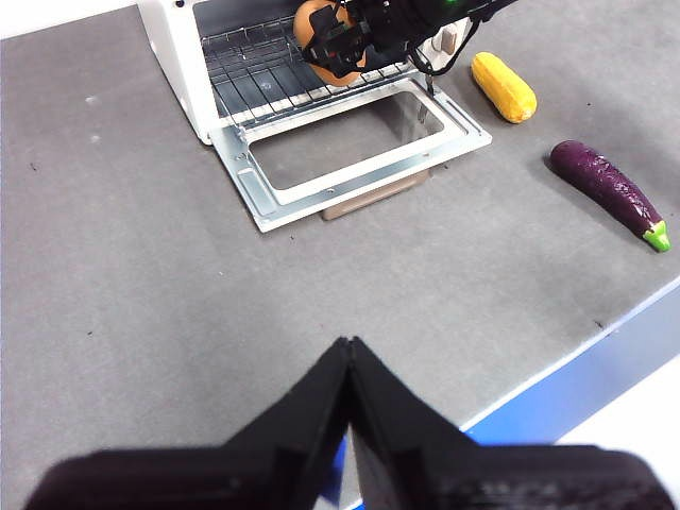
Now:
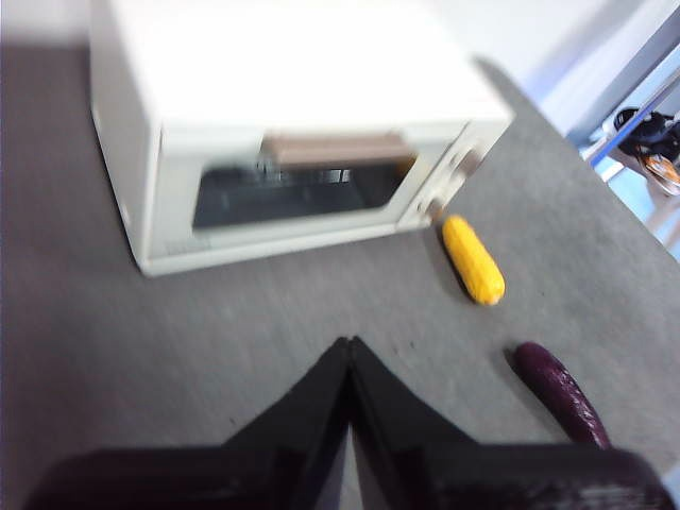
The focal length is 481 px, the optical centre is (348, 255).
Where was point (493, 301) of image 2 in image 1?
[526, 115]
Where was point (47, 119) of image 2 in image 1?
[124, 59]
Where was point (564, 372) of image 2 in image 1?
[600, 157]
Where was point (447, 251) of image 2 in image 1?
[480, 85]
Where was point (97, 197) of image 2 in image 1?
[169, 104]
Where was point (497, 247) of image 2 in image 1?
[536, 72]
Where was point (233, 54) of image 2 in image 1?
out of view
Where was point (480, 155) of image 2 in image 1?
out of view
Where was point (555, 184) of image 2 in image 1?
[604, 2]
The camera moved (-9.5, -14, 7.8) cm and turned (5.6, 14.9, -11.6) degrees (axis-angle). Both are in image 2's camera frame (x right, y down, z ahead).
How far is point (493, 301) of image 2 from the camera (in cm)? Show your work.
Match in image 1: (526, 115)
Lens distortion: small
Corrected for the turn = (526, 115) rotated by (-5.6, -14.9, 11.6) degrees = (410, 195)
Shift in y = 195 - 301 = -106 px
Pixels from centre = 195 - 255 = -60 px
Depth = (focal length * move down - pixels from centre * move ahead) / shift = (481 * (-14) - (-60) * 7.8) / (-106) = (-6734 - (-468)) / (-106) = -6266 / (-106) = 59.1 cm
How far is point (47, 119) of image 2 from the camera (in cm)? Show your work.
Match in image 1: (124, 59)
Lens distortion: small
Corrected for the turn = (124, 59) rotated by (-5.6, -14.9, 11.6) degrees = (10, 27)
Shift in y = 27 - 119 = -92 px
Pixels from centre = 27 - 255 = -228 px
Depth = (focal length * move down - pixels from centre * move ahead) / shift = (481 * (-14) - (-228) * 7.8) / (-92) = (-6734 - (-1778.4)) / (-92) = -4955.6 / (-92) = 53.9 cm
